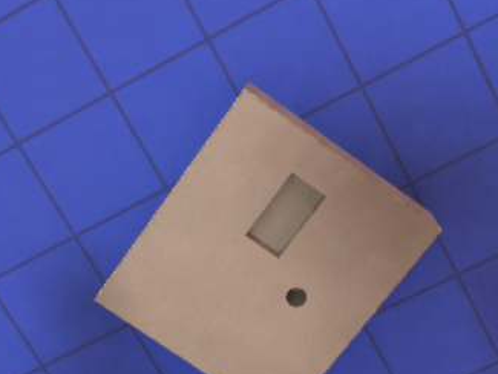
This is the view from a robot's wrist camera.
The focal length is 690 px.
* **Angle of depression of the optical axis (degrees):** 75°
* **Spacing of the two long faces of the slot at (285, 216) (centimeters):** 1 cm
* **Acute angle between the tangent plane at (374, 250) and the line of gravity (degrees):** 90°
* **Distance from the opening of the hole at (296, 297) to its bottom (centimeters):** 1 cm
